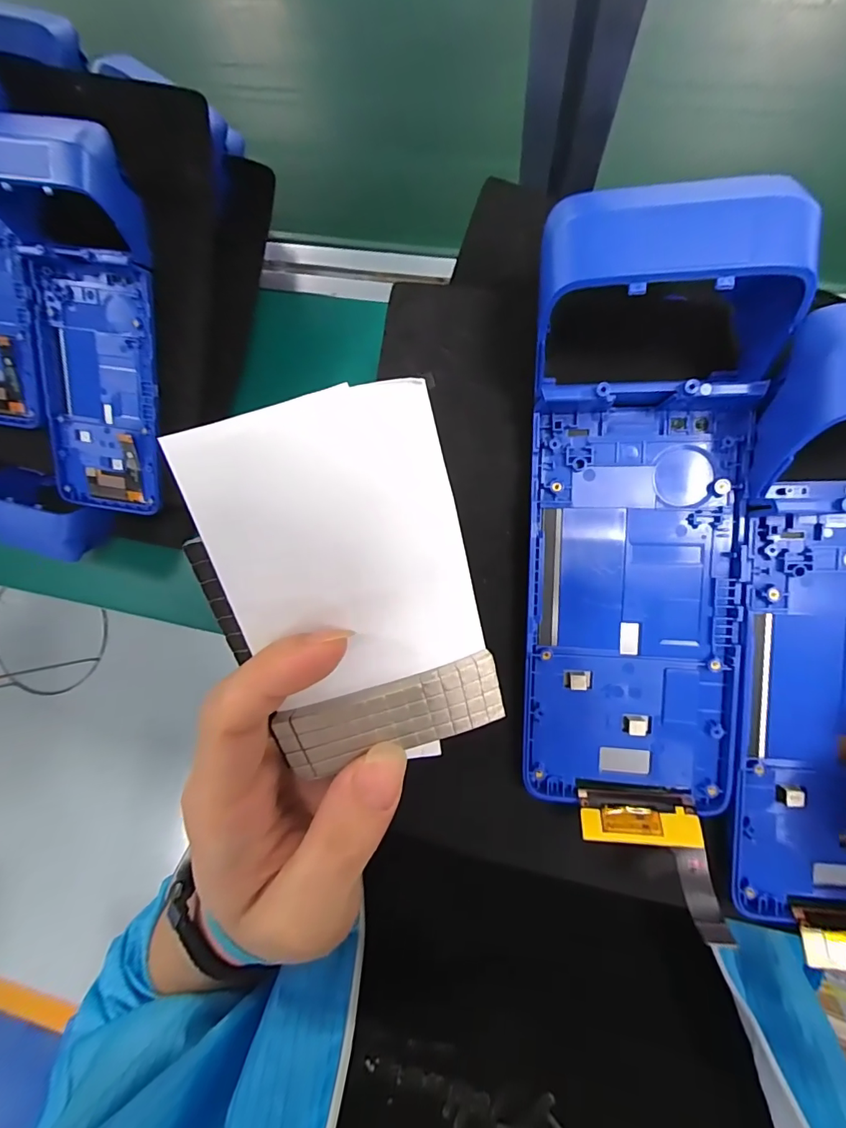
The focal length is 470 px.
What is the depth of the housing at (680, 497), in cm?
18.0
